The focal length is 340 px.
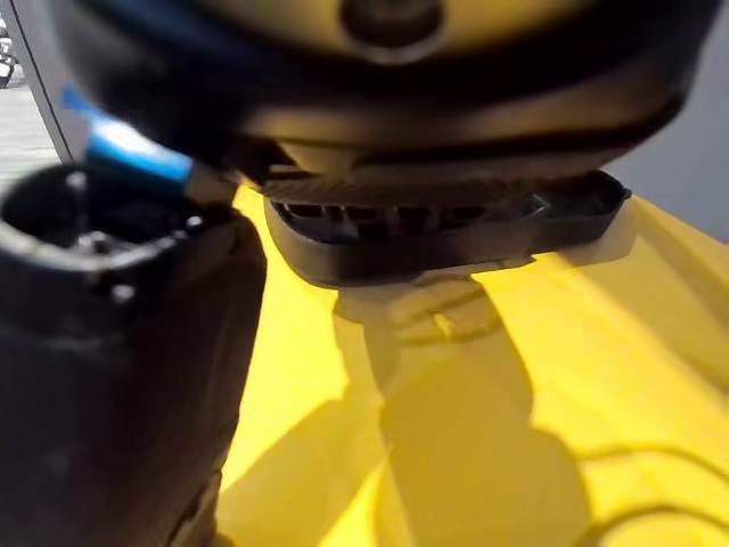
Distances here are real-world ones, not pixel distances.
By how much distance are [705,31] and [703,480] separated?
6.64 inches

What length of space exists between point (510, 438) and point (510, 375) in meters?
0.03

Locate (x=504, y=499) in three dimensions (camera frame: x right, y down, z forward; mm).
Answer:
(47, 78, 123)

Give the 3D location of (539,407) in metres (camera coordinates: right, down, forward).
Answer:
(0.071, 0.054, 0.148)

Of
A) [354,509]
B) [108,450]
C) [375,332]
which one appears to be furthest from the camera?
[375,332]

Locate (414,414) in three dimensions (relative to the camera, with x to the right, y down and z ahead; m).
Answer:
(0.017, 0.054, 0.140)

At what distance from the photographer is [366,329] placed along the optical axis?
0.15 m

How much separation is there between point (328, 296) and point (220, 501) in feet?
0.28

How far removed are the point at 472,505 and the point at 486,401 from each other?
40 mm

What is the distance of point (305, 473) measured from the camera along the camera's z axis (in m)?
0.12

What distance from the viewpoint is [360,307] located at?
15.8 centimetres

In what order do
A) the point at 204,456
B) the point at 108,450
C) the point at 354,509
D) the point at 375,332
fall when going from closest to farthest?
1. the point at 108,450
2. the point at 204,456
3. the point at 354,509
4. the point at 375,332

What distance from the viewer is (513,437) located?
13.8cm

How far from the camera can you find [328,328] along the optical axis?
152mm

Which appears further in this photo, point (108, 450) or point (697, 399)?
point (697, 399)

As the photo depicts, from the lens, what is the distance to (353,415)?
0.14 metres

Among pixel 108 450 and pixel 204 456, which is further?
pixel 204 456

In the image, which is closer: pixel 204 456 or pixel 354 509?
pixel 204 456

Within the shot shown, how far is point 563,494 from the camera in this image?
0.413 ft

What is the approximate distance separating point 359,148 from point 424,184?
0.053ft

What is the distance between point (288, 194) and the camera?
2.74 inches

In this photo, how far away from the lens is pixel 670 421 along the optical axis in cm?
14.9
